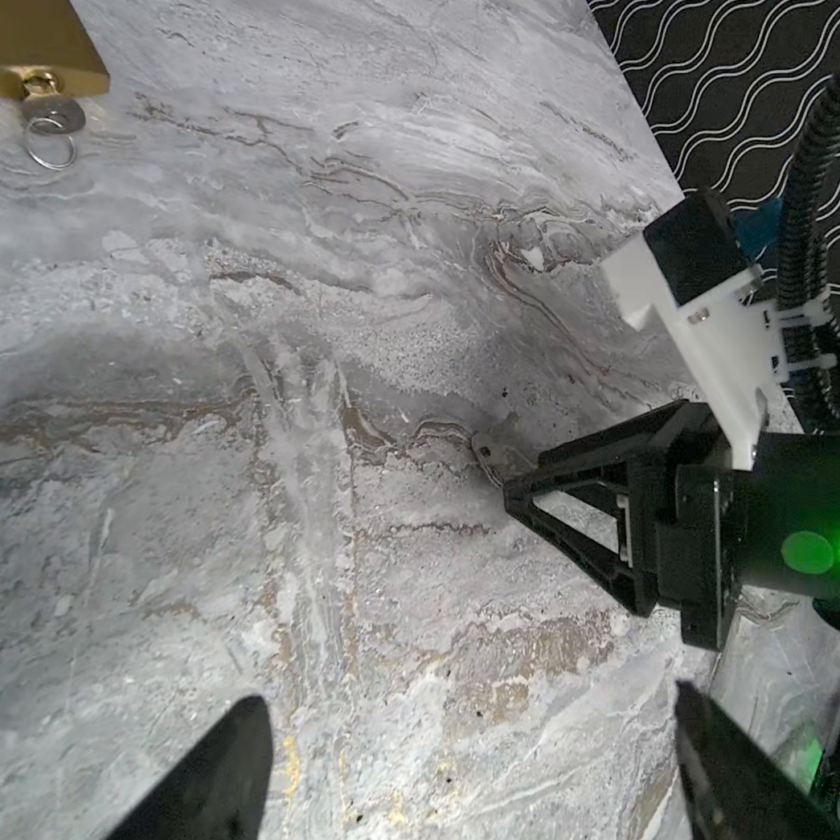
<question>From the hand camera, give the long-shackled brass padlock at pixel x=22, y=53's vertical offset from the gripper centerline.
(1) up 11.2 centimeters
(2) down 11.2 centimeters</question>
<answer>1</answer>
<question>Where does the long-shackled brass padlock at pixel x=22, y=53 sit laterally compared with the fingertips?
(1) right 17.1 centimeters
(2) left 17.1 centimeters</question>
<answer>2</answer>
<question>How much does the wrist need to advance for the fingertips to be even with the long-shackled brass padlock at pixel x=22, y=53?
(1) 18.3 centimeters
(2) 35.4 centimeters</question>
<answer>1</answer>
